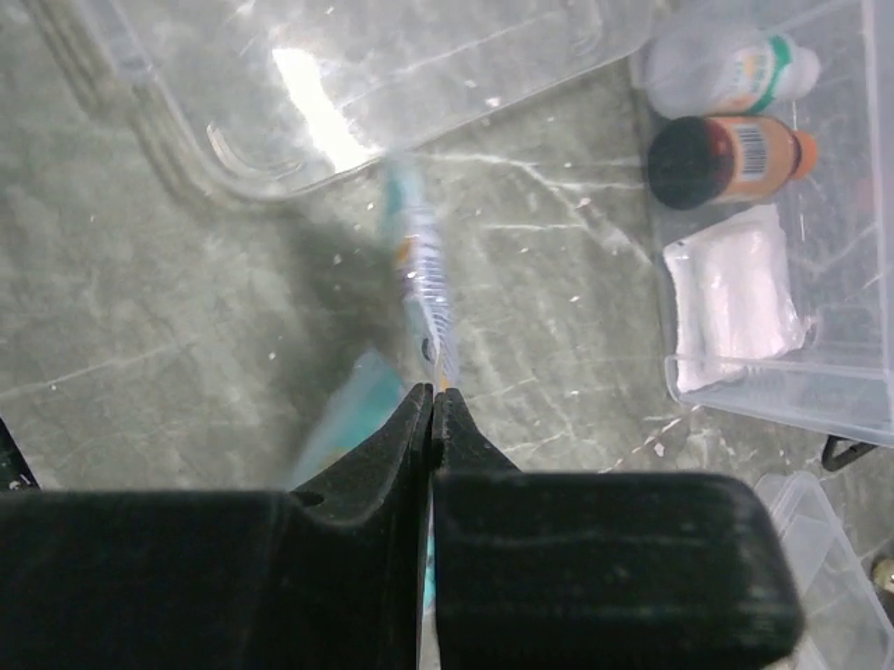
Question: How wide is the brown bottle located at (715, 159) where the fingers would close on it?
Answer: 41mm

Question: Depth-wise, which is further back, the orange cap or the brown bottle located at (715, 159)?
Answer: The orange cap

